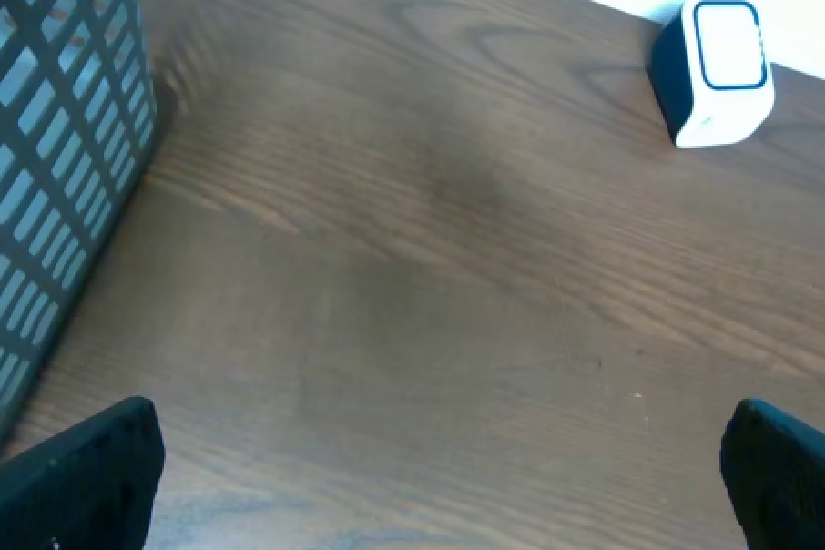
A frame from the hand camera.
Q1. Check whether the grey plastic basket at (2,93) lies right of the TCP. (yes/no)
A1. no

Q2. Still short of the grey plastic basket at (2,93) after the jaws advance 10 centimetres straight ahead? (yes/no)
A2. yes

